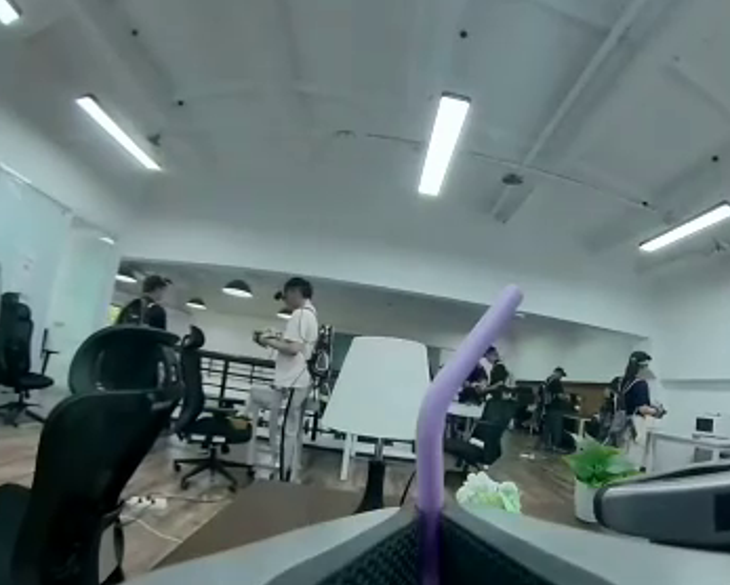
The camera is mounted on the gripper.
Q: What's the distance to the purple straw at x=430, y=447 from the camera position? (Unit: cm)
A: 9.2 centimeters
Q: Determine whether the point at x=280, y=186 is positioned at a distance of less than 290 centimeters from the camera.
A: no
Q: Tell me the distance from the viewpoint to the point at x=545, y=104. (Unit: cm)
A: 253.0 centimeters
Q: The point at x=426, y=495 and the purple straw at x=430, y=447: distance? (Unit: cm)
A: 1.7 centimeters
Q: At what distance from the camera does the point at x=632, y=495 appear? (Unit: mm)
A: 99 millimeters
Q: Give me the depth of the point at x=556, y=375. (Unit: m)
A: 4.330 meters
